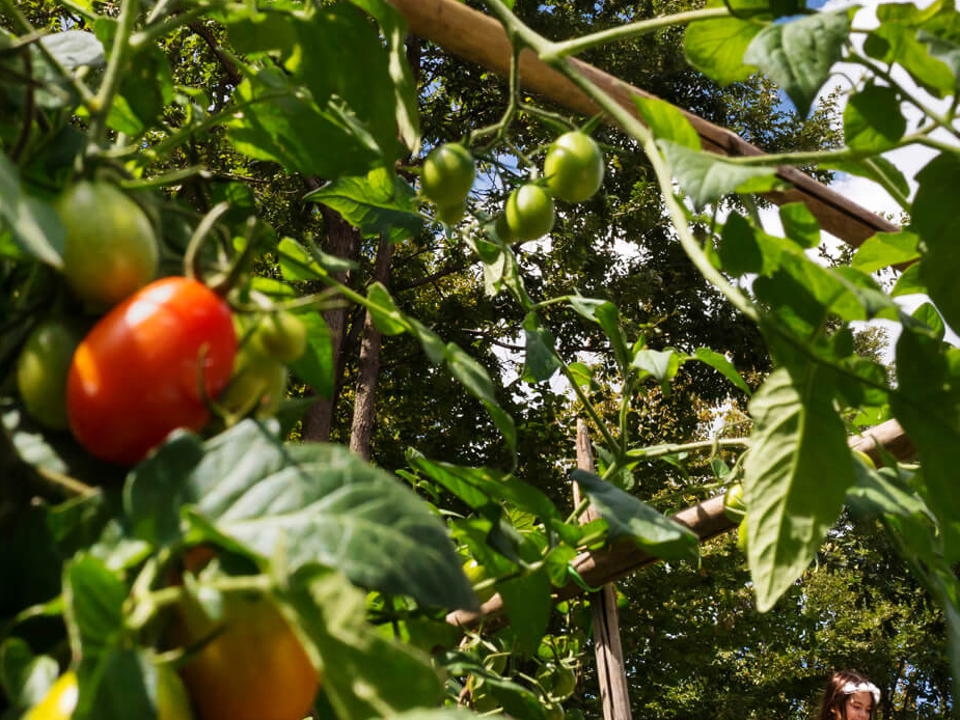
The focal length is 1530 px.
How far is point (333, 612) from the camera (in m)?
0.462
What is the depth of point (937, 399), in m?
0.735
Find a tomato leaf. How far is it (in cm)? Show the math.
Location: (325, 514)
Edges: (149, 459), (468, 583)
Size in the image = √((468 - 149)² + (583 - 459)²) = 342 px
Physical size ≈ 10.5 cm
Depth = focal length · physical size / size in the image = 1530 · 10.5 / 342 = 47.0 cm
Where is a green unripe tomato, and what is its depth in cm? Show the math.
Location: (106, 243)
Edges: (88, 183), (122, 300)
Size in the image = √((122 - 88)² + (300 - 183)²) = 122 px
Physical size ≈ 4.4 cm
Depth = focal length · physical size / size in the image = 1530 · 4.4 / 122 = 55.2 cm
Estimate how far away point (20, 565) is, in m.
0.521
